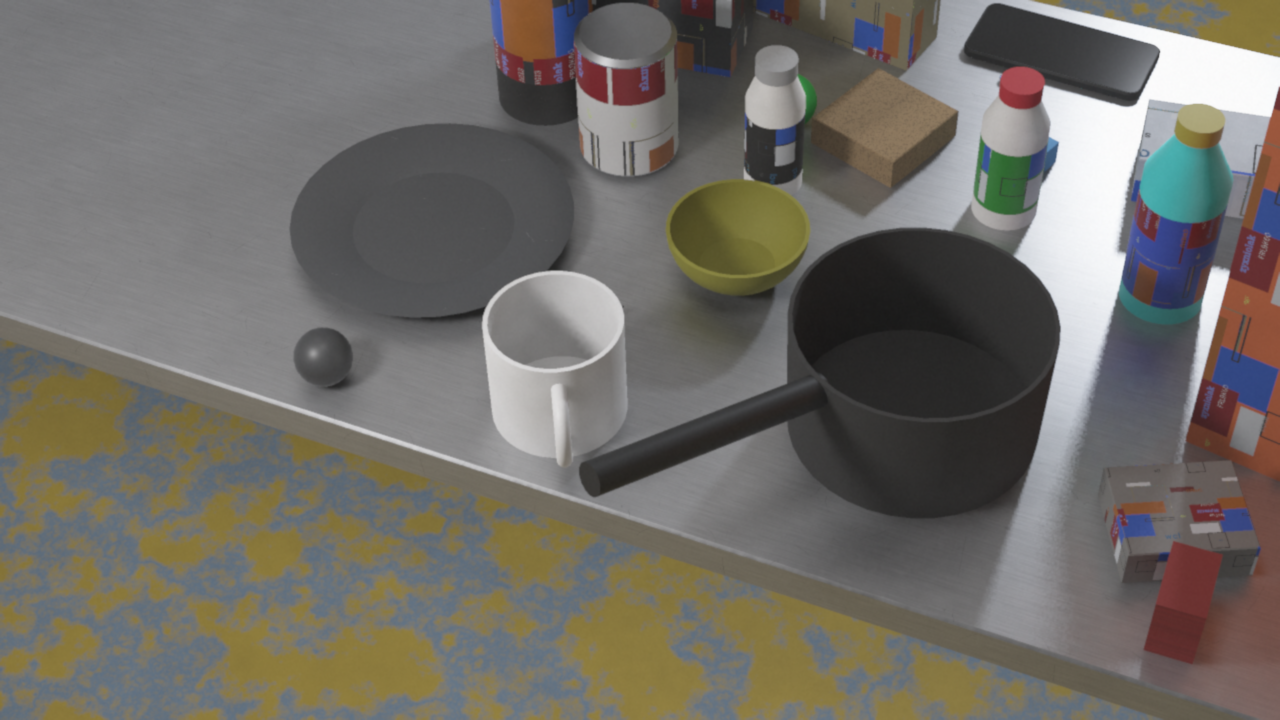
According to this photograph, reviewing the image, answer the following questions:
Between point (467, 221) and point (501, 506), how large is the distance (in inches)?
30.83

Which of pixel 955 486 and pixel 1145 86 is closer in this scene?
pixel 955 486

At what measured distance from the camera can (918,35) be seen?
5.180 feet

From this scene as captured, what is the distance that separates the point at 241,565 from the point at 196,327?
2.622 ft

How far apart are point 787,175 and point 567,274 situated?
229mm

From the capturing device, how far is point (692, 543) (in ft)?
4.21

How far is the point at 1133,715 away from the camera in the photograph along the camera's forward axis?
6.609 feet

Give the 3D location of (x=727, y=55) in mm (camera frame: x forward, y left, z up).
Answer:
(1573, -68, 236)

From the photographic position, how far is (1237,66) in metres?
1.58

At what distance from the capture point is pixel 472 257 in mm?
1451

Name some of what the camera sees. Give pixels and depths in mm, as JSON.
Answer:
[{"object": "block", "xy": [1183, 602], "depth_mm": 1179}, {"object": "can", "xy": [627, 89], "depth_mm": 1446}]

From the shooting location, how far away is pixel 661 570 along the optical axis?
2.15 meters

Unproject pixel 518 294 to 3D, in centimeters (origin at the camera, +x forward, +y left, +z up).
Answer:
(132.9, 7.9, 4.3)

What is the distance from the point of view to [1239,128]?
1.47 m

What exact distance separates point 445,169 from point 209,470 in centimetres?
85.8

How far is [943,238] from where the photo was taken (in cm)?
132.9

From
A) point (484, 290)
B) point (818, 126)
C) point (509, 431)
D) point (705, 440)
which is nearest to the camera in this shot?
point (705, 440)

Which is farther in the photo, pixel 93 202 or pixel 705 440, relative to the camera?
pixel 93 202
